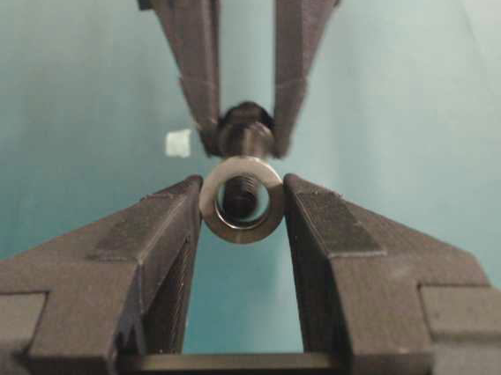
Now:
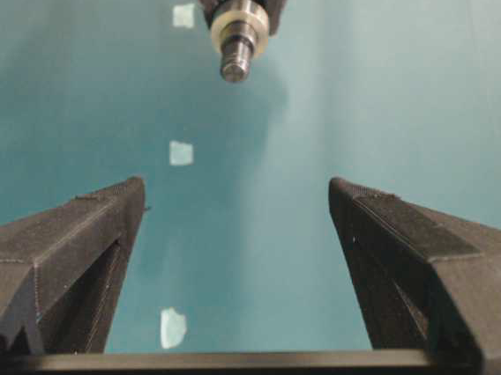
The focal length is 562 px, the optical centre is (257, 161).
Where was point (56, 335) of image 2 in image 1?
on the gripper
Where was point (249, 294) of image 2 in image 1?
out of view
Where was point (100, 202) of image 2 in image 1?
on the gripper
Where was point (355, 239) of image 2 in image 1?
on the gripper
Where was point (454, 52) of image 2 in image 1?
[487, 168]
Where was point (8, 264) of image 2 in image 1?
on the gripper
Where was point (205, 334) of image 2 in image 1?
out of view
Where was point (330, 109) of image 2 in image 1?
hidden
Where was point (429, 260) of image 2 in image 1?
on the gripper
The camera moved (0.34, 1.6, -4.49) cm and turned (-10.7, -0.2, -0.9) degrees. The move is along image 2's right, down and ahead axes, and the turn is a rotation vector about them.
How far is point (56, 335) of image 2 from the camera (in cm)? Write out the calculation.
In image 1: it moves with the camera, so can't triangulate
Depth by eye ≈ 11.2 cm
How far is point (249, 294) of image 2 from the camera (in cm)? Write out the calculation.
In image 1: out of view, so can't triangulate
Depth by eye ≈ 25.2 cm
